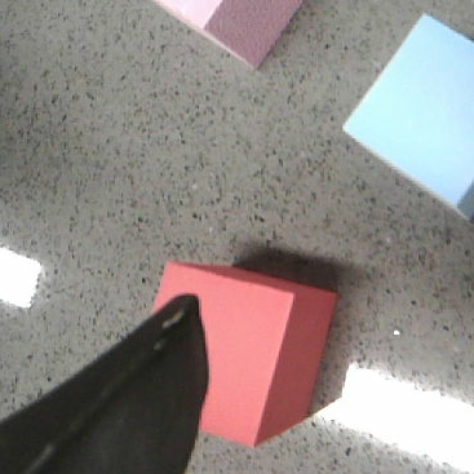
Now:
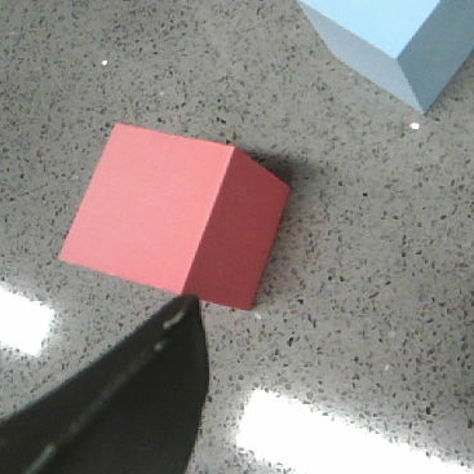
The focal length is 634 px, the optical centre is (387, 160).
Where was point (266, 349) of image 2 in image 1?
[325, 458]
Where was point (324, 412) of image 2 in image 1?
out of view
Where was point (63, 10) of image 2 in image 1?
[77, 89]
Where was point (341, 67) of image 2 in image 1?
[381, 165]
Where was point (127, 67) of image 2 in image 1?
[154, 156]
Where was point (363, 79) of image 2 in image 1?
[405, 179]
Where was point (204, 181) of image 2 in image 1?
[267, 331]
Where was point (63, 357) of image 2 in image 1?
hidden
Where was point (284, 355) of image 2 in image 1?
[343, 465]
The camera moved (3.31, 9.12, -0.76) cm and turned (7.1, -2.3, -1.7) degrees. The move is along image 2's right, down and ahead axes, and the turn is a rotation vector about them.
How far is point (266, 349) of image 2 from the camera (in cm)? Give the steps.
Same point in image 1: (325, 458)
Lens distortion: small
Corrected for the turn = (325, 458) rotated by (-7.1, 2.3, 1.7) degrees = (337, 557)
Shift in y = 557 − 349 = 208 px
Pixels from centre = 557 − 160 = 397 px
Depth = (focal length × move down − pixels from centre × move ahead) / shift = (634 × 9.12 − 397 × (-0.76)) / 208 = (5782.08 − (-301.72)) / 208 = 6083.8 / 208 = 29.2 cm
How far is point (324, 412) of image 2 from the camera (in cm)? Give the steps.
Same point in image 1: out of view, so can't triangulate
Depth by eye ≈ 27.6 cm
